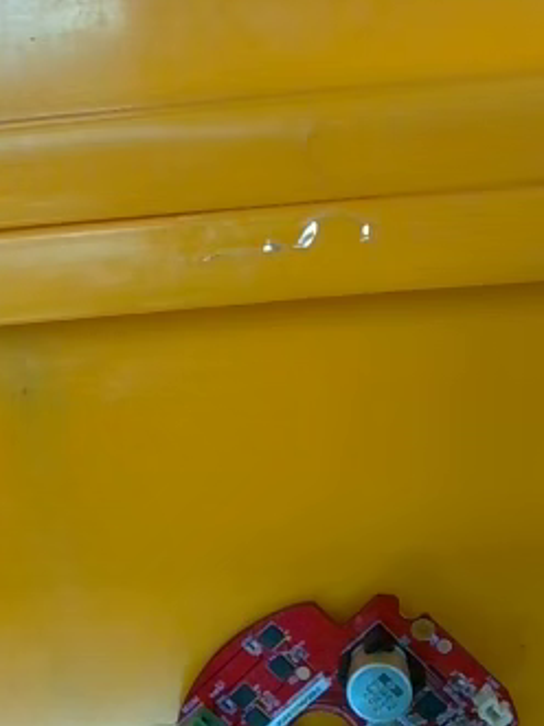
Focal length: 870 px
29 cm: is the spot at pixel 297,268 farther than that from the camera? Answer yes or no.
no
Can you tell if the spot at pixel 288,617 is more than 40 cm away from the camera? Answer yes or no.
no
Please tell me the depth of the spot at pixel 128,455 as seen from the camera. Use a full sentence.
The spot at pixel 128,455 lies at roughly 21.4 cm from the camera.
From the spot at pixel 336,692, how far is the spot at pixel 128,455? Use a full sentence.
The spot at pixel 128,455 lies at a distance from the spot at pixel 336,692 of about 8.4 cm.
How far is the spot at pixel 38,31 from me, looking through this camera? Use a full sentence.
The z-distance from the camera to the spot at pixel 38,31 is 19.4 cm.
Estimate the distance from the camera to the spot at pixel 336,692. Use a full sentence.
The distance from the camera to the spot at pixel 336,692 is 22.3 cm.
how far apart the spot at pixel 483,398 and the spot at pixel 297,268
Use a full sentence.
As the crow flies, the spot at pixel 483,398 to the spot at pixel 297,268 is 8.9 cm.
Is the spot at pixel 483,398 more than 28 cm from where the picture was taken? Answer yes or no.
no
